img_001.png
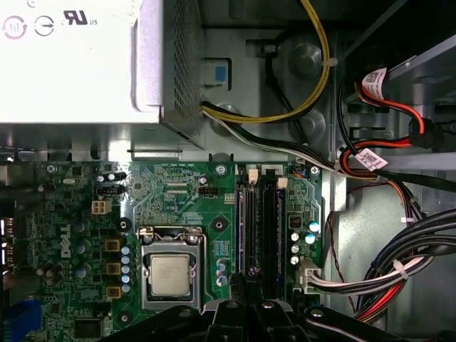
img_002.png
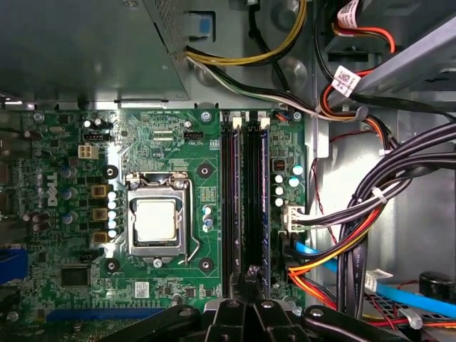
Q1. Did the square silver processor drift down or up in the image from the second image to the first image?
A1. Down

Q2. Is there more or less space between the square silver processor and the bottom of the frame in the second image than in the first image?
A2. More

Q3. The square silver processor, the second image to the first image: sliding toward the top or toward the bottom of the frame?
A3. Toward the bottom

